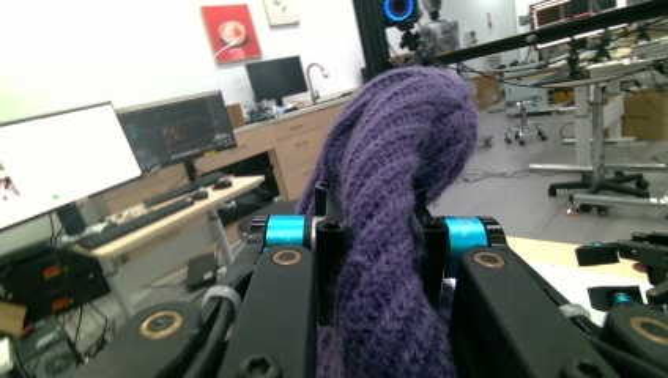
1. Need the closer of the purple knitted wool hat located at column 394, row 205 and the spot at column 199, row 109 to the camera.
purple knitted wool hat located at column 394, row 205
2. Need the closer of the spot at column 87, row 163 and the spot at column 8, row 104 to the camera.
spot at column 87, row 163
3. Need the closer of the spot at column 572, row 271 and the spot at column 141, row 181 to the camera.
spot at column 572, row 271
4. Need the closer of the spot at column 131, row 57 and the spot at column 60, row 282 to the camera.
spot at column 60, row 282
5. how far the spot at column 8, row 104 from the purple knitted wool hat located at column 394, row 205
Give it in feet. Leave out the unit.
10.4
